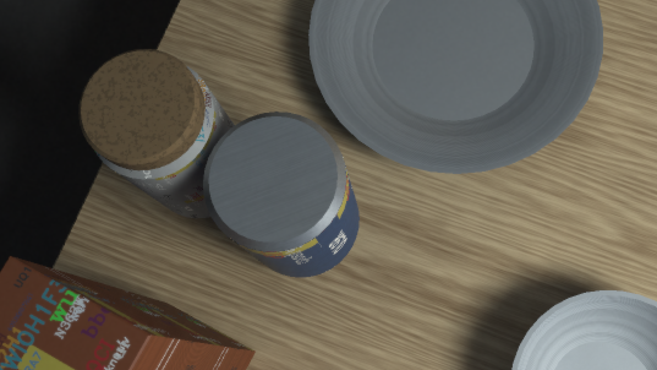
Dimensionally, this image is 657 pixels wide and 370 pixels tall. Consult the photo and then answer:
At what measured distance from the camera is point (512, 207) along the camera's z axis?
18.54 inches

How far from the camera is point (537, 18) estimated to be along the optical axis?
0.494 m

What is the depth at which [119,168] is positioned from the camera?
15.36 inches

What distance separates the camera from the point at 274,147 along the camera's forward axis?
38.1 centimetres

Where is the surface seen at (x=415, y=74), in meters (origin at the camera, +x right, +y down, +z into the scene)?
(0.059, -0.075, 0.496)

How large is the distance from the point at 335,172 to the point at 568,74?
193mm

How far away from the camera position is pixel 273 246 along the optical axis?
371mm

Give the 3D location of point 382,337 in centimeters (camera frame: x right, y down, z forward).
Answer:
(3.4, 9.5, 46.0)

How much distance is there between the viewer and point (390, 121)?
0.482m

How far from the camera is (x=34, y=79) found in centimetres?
64.6

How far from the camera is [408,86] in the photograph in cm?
49.5

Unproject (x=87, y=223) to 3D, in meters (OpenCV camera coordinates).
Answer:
(-0.159, 0.025, 0.499)

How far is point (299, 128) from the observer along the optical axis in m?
0.383

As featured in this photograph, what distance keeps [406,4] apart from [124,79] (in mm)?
215
